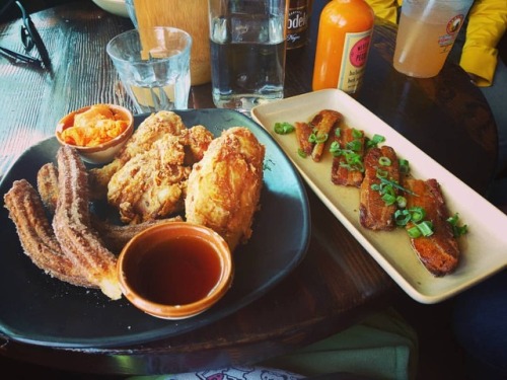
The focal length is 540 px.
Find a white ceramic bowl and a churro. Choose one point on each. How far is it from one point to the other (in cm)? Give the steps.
White ceramic bowl: at (104, 147), depth ~ 49.4 cm
Churro: at (81, 227), depth ~ 41.0 cm
Gap in the image plane ~ 6.8 cm
Depth gap = 49.4 - 41.0 = 8.4 cm
Straight-line distance = sqrt(gap in the image plane**2 + depth gap**2) = sqrt(6.8**2 + 8.4**2) = 10.8 cm
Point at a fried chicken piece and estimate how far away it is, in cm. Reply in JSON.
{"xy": [227, 185], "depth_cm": 42.7}
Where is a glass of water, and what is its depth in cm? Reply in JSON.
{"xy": [153, 67], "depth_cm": 54.9}
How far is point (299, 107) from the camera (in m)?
0.605
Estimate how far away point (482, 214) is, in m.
0.470
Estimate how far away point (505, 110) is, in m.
0.799
